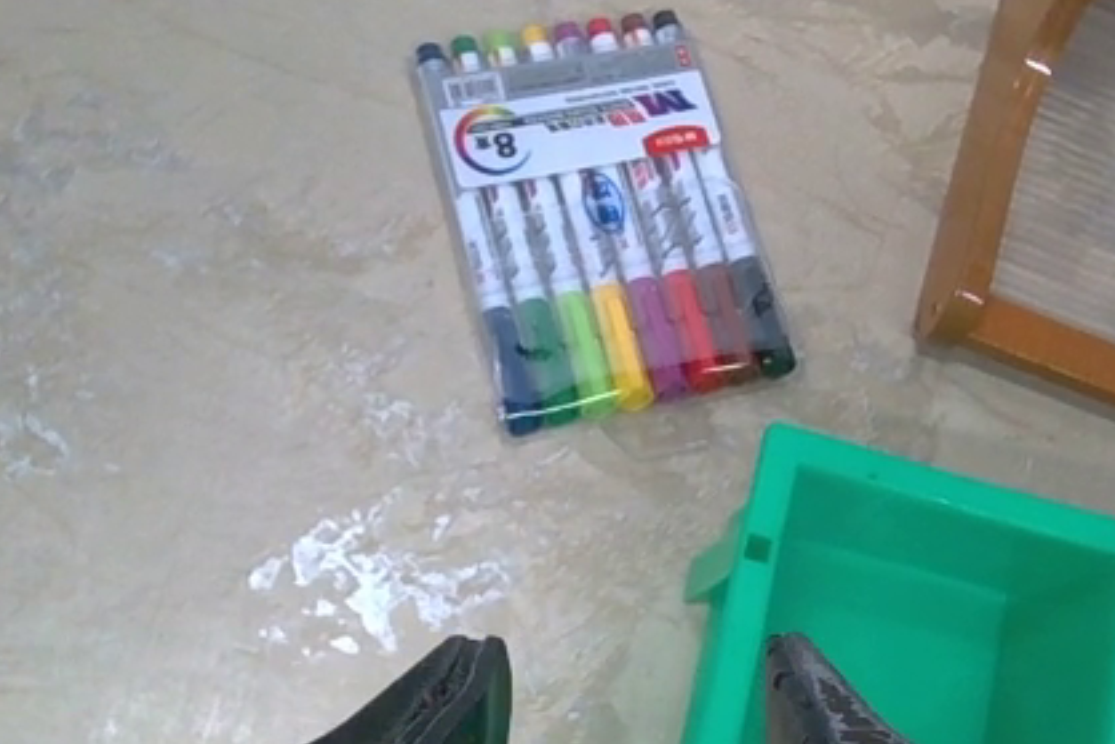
Width of the marker pack please.
3.8 in
Tell me the distance from the viewpoint to the pen @ x=748, y=281.
15.3 in
Camera-to-marker pack range?
15.0 in
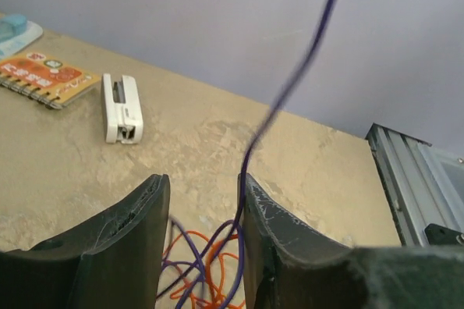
Width of the small white stapler please.
1.5 in
Tell me the distance from the viewpoint to the small white stapler.
14.2 in
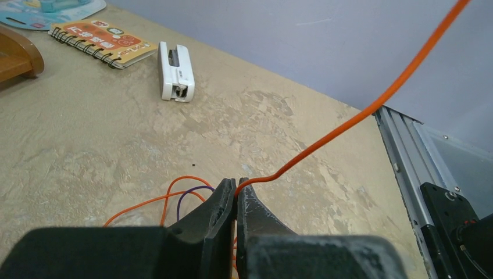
Tell me the distance from the viewpoint to the small white stapler.
11.4 in
